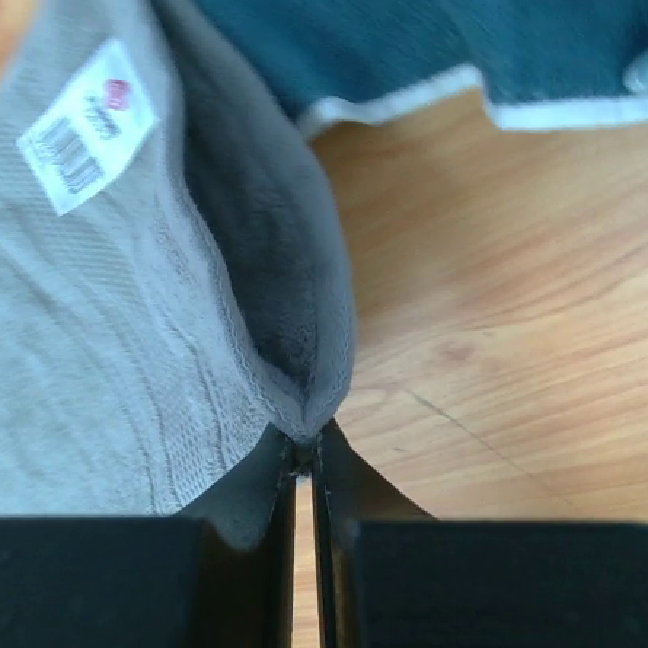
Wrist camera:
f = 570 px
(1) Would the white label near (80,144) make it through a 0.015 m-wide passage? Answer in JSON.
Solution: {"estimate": false}
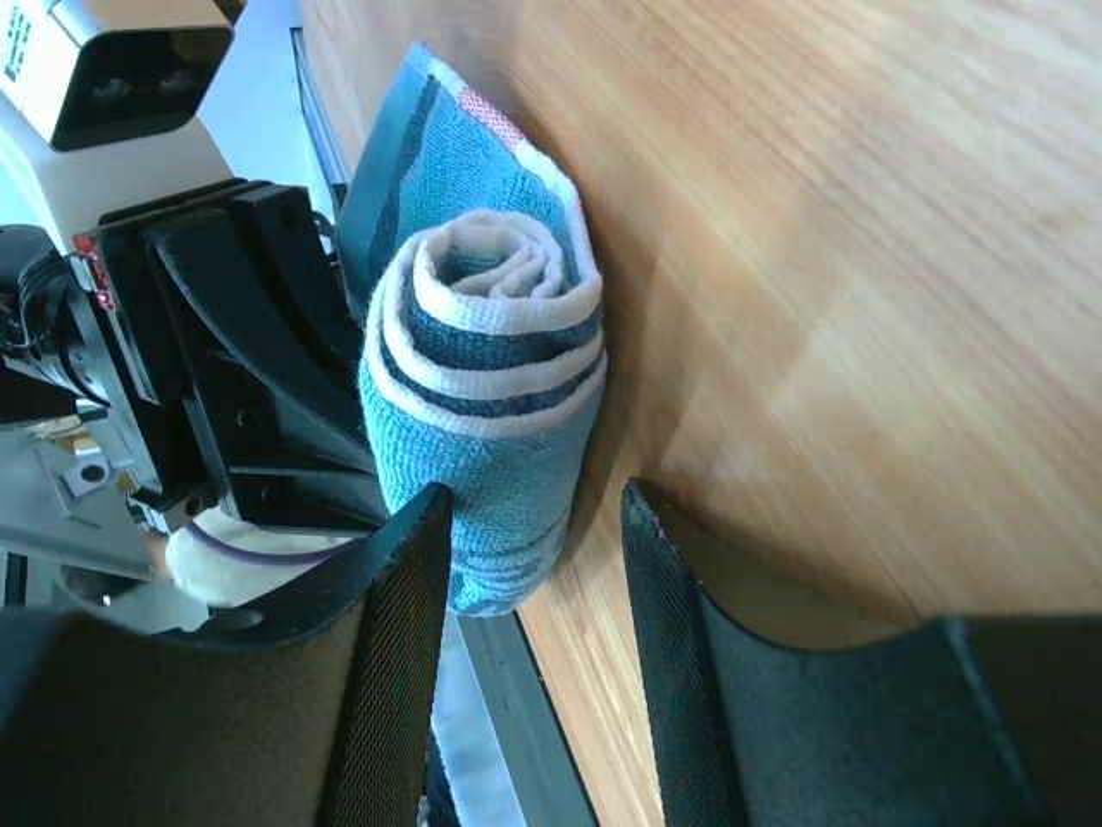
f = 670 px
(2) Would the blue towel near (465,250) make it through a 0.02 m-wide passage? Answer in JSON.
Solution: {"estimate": false}
